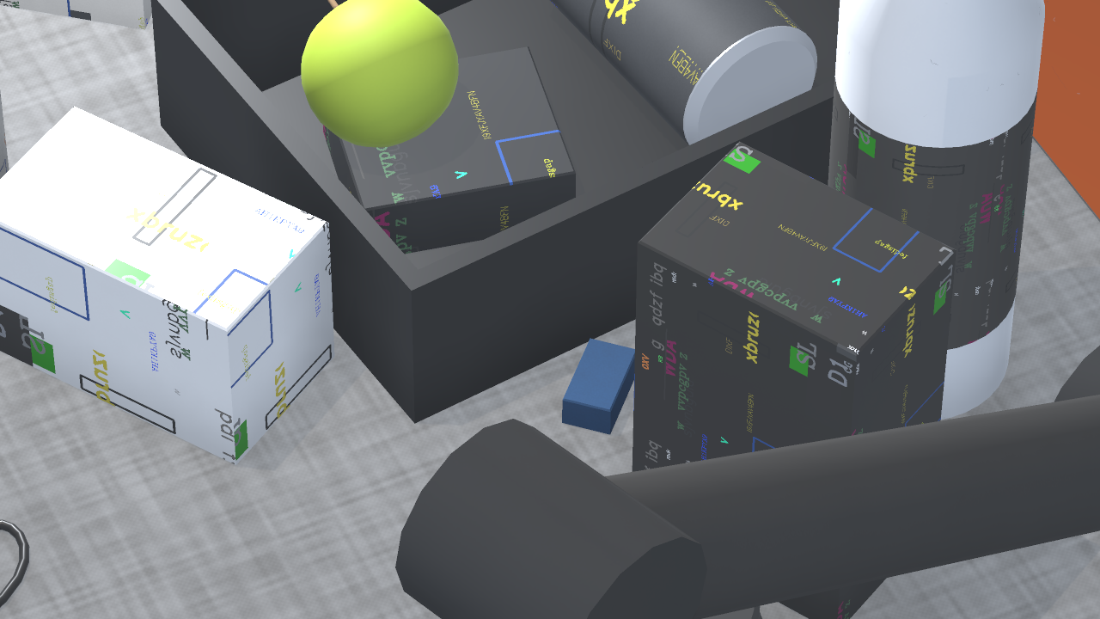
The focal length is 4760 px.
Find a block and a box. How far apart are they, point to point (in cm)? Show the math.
Block: pixel (599, 387), depth ≈ 186.1 cm
Box: pixel (466, 161), depth ≈ 192.1 cm
Offset in the image plane ≈ 10.5 cm
Depth offset = 192.1 − 186.1 = 6.0 cm
Straight-line distance = √(offset in the image plane² + depth offset²) = √(10.5² + 6.0²) = 12.1 cm
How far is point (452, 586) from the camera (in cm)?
130.8
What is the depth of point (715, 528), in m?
1.356
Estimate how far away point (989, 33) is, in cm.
173.1
